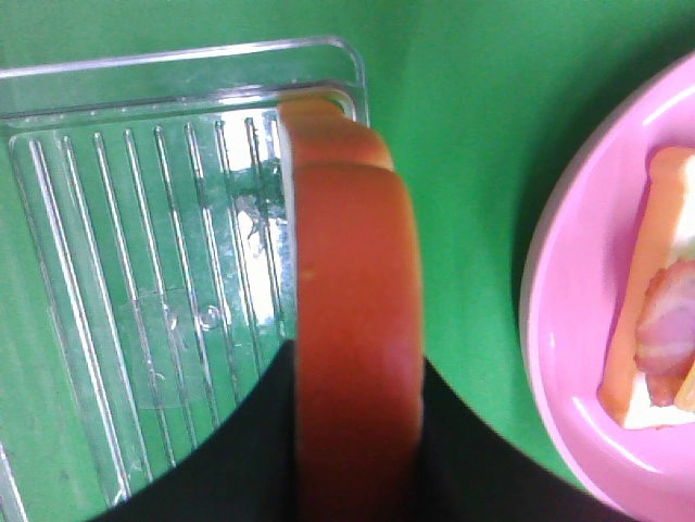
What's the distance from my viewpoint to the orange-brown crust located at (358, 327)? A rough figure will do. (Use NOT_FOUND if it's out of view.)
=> 7 centimetres
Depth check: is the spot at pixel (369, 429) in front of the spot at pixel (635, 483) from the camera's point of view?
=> Yes
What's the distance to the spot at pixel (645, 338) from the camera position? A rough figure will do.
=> 19 centimetres
